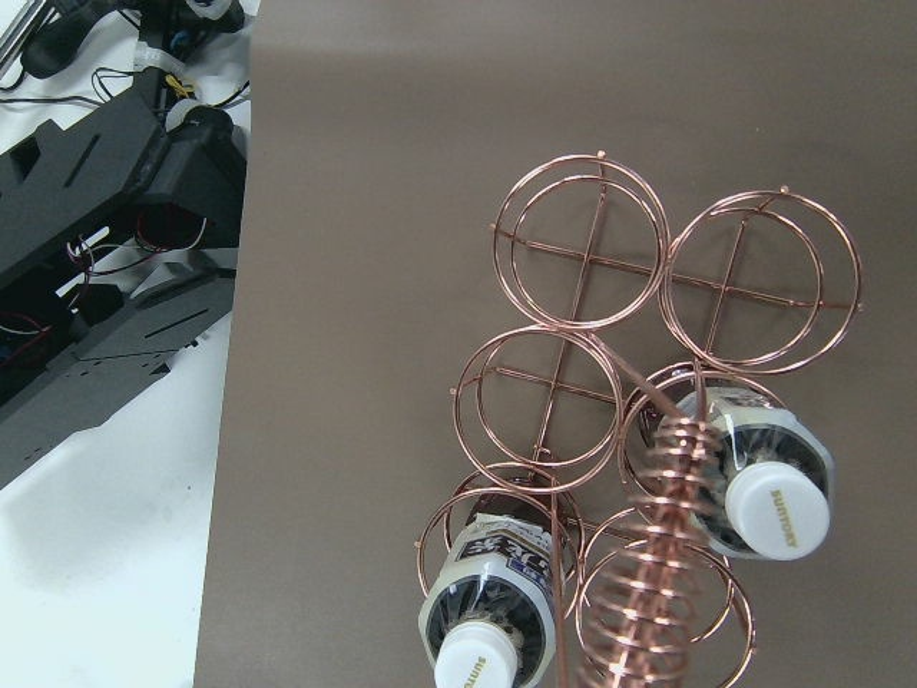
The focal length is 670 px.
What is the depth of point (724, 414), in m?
0.280
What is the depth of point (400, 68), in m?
0.463
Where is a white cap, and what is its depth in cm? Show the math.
Pixel: (778, 509)
Edge pixels: (746, 541), (809, 478)
Apparent size = √((809 - 746)² + (541 - 478)²) = 89 px
Actual size ≈ 3.3 cm
Depth = focal length · actual size / apparent size = 670 · 3.3 / 89 = 24.8 cm
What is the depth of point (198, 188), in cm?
50.7
